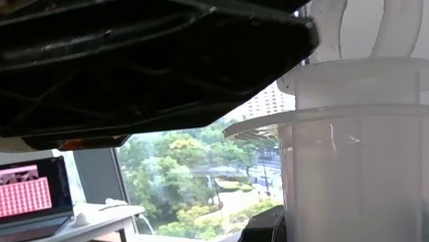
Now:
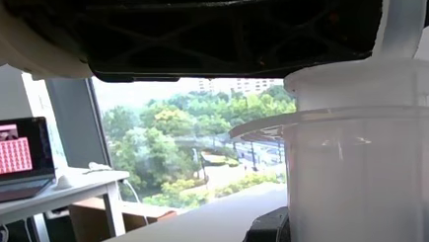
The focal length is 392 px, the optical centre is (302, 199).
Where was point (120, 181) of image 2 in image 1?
[136, 215]
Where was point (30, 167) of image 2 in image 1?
[49, 205]
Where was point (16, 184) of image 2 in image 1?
[36, 222]
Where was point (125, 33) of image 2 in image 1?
moved
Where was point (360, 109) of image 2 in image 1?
moved
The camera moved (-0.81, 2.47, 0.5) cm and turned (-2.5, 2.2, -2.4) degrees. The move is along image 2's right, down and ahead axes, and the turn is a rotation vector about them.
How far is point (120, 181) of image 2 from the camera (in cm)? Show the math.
Match in image 1: (136, 215)
Lens distortion: small
Without the rotation = (136, 215) rotated by (2.5, -2.2, 2.4) degrees = (118, 191)
Disparity in y = 191 - 181 = 10 px
Pixels from centre = 191 - 199 = -8 px
Depth = (focal length * move down - pixels from centre * move ahead) / disparity = (392 * 2.47 - (-8) * 0.5) / 10 = (968.24 - (-4)) / 10 = 972.24 / 10 = 97.2 cm
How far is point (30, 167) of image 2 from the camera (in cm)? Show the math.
Match in image 1: (49, 205)
Lens distortion: too large to triangulate
Depth ≈ 94.0 cm
